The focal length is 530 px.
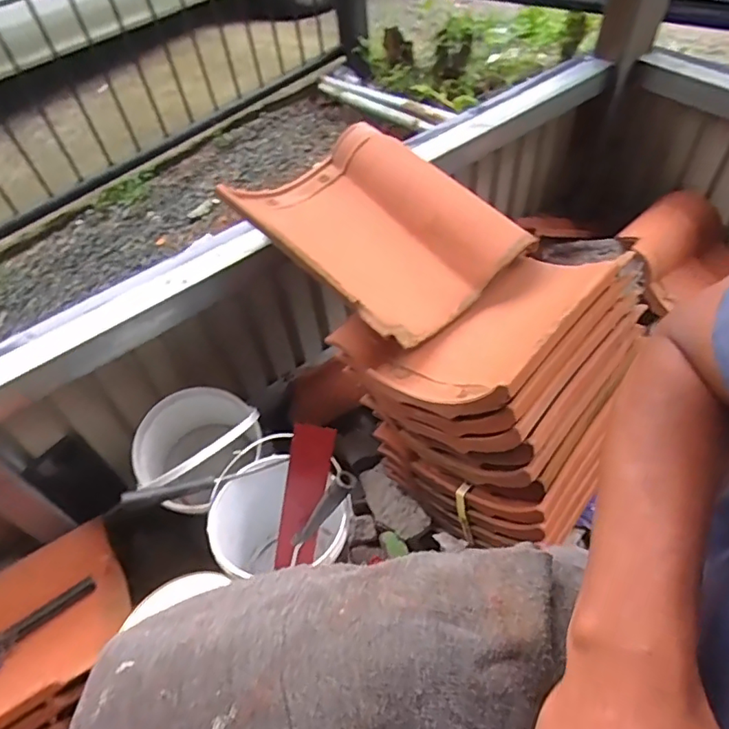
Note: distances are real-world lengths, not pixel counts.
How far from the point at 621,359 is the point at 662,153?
74.6cm

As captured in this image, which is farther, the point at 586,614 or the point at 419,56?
the point at 419,56

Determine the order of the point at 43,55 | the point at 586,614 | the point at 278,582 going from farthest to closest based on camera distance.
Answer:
1. the point at 43,55
2. the point at 278,582
3. the point at 586,614

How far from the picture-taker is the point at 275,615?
34.6cm

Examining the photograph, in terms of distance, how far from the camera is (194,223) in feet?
5.967

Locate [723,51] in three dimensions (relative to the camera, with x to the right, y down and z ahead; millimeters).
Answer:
(1419, -1237, 2094)

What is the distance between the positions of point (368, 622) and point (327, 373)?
2.076 ft

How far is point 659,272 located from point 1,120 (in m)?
1.795

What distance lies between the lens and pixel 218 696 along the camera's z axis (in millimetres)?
307

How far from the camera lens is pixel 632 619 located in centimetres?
27.1

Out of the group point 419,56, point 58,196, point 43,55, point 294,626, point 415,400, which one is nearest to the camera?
point 294,626

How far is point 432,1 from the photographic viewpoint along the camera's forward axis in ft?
6.852

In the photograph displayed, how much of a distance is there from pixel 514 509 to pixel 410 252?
1.181ft

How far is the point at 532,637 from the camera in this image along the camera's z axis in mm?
340

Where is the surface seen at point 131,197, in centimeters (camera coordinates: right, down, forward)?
(-85.7, -61.4, 195.2)

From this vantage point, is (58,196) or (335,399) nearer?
(335,399)

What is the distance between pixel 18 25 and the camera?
4.775 feet

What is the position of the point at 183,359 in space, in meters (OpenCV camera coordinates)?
(-0.288, -0.008, 0.842)

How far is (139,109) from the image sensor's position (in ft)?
6.063

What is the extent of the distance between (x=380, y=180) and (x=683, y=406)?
0.571 meters

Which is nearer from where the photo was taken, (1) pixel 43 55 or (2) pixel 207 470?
(2) pixel 207 470

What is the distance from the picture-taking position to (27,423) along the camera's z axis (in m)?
0.737

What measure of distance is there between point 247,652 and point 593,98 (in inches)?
44.15
